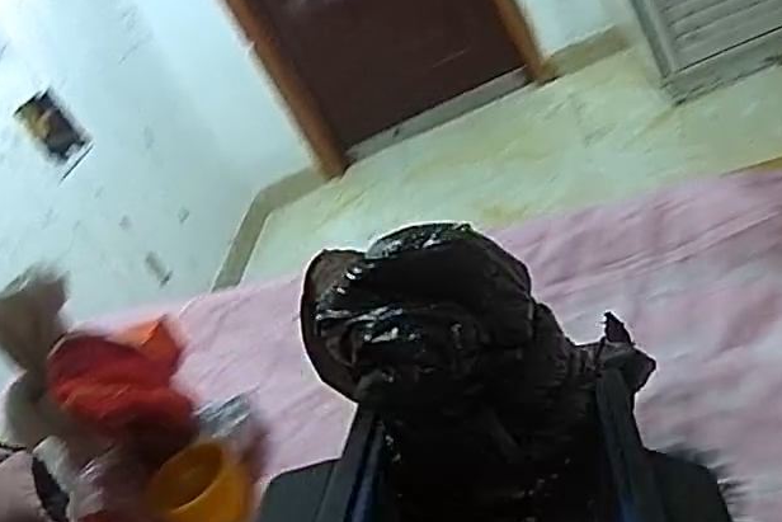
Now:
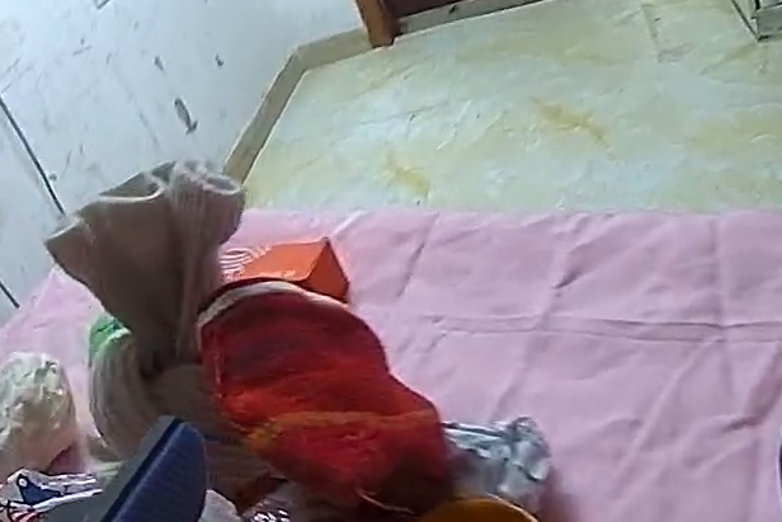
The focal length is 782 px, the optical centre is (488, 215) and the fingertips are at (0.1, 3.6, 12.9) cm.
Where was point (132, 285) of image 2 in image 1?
[24, 348]
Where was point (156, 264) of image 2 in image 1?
[28, 332]
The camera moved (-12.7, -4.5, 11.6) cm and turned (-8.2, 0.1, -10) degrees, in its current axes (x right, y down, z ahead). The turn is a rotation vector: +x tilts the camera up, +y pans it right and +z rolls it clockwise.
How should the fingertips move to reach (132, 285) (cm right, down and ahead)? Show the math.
Match in image 1: (24, 348)
Lens distortion: noticeable, but triangulation still works here
Without the rotation = (24, 348) rotated by (8.2, -0.1, 10) degrees = (19, 154)
Shift in y = 154 - 285 = -131 px
Pixels from centre = 154 - 215 = -61 px
Depth = (focal length * move down - pixels from centre * move ahead) / shift = (782 * (-4.5) - (-61) * 11.6) / (-131) = (-3519 - (-707.6)) / (-131) = -2811.4 / (-131) = 21.5 cm
Right of the camera ~ -10.6 cm
Down from the camera ~ 2.1 cm
Offset = (right, down, depth) - fingertips = (-10.6, 2.1, 21.5) - (0.1, 3.6, 12.9) = (-10.7, -1.5, 8.6) cm
Between the fingers? no
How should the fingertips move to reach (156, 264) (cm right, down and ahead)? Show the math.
Match in image 1: (28, 332)
Lens distortion: too large to triangulate
Depth ~ 21.1 cm
Right of the camera ~ -9.6 cm
Down from the camera ~ 1.4 cm
Offset = (right, down, depth) - fingertips = (-9.6, 1.4, 21.1) - (0.1, 3.6, 12.9) = (-9.7, -2.2, 8.2) cm
Between the fingers? no
